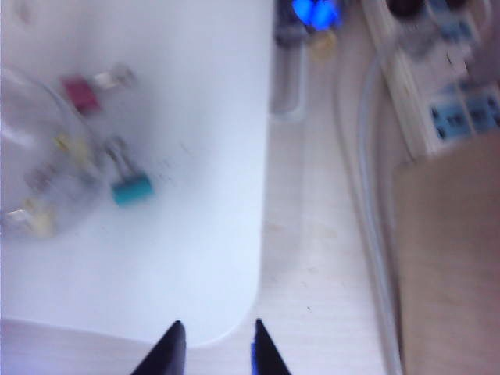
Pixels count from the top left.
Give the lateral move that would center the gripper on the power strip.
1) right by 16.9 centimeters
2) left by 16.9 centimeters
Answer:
1)
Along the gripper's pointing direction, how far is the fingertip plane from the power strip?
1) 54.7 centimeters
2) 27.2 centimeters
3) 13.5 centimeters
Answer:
2)
